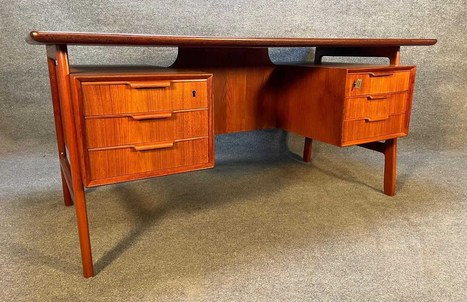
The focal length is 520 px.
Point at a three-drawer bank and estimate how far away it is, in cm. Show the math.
Location: (141, 121)
Endpoints: (75, 120), (212, 122)
Size in the image = √((212 - 75)² + (122 - 120)²) = 137 px
Real size ≈ 45.0 cm
Distance = focal length · real size / size in the image = 520 · 45.0 / 137 = 170.8 cm
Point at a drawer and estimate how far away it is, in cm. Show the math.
Location: (142, 96)
Endpoints: (82, 98), (206, 94)
Size in the image = √((206 - 82)² + (98 - 94)²) = 124 px
Real size ≈ 39.8 cm
Distance = focal length · real size / size in the image = 520 · 39.8 / 124 = 166.9 cm
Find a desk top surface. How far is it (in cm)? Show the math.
Location: (210, 42)
Endpoints: (26, 39), (435, 42)
Size in the image = √((435 - 26)² + (42 - 39)²) = 409 px
Real size ≈ 133.3 cm
Distance = focal length · real size / size in the image = 520 · 133.3 / 409 = 169.5 cm
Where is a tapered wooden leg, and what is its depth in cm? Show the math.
Location: (73, 154)
Endpoints: (58, 44), (88, 276)
Size in the image = √((88 - 58)² + (276 - 44)²) = 234 px
Real size ≈ 75.1 cm
Distance = focal length · real size / size in the image = 520 · 75.1 / 234 = 166.9 cm
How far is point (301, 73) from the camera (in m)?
2.253
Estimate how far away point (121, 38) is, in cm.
162.0
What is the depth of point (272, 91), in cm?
253.6
